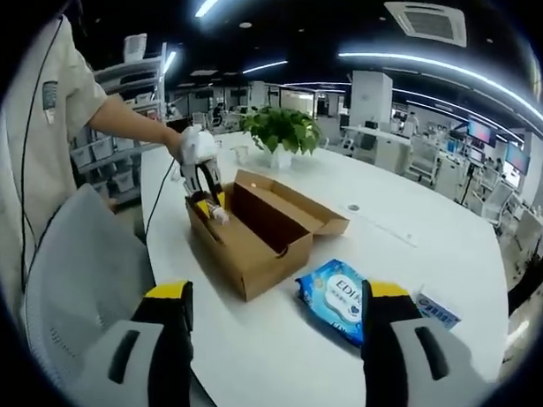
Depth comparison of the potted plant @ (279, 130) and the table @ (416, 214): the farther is the potted plant.
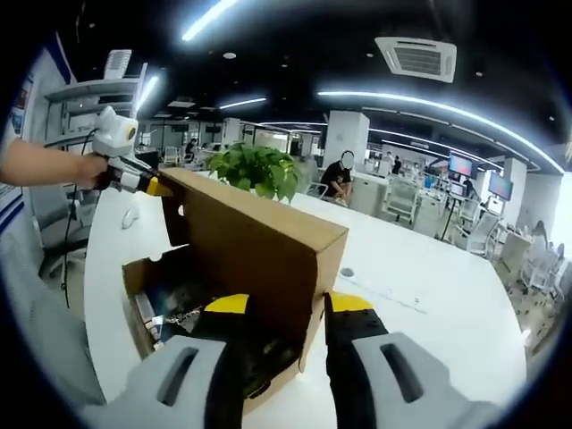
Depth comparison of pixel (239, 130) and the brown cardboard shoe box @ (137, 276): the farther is pixel (239, 130).
